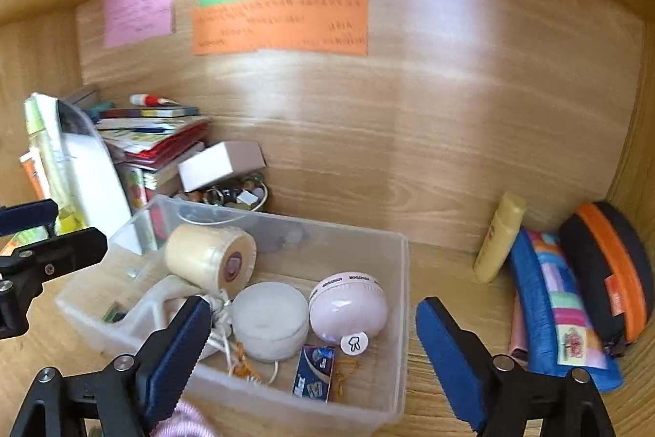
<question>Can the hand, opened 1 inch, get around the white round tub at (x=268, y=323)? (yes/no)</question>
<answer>No.</answer>
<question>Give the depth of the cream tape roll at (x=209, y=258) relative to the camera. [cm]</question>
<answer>Depth: 23.5 centimetres.</answer>
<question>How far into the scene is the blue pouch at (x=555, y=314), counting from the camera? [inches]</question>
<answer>That's 7.1 inches.</answer>
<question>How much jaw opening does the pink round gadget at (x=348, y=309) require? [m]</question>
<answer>Maybe 0.059 metres.</answer>
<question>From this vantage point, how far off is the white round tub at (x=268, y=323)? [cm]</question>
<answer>That's 22.2 centimetres.</answer>
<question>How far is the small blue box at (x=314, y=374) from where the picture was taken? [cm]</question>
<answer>It's 20.8 centimetres away.</answer>
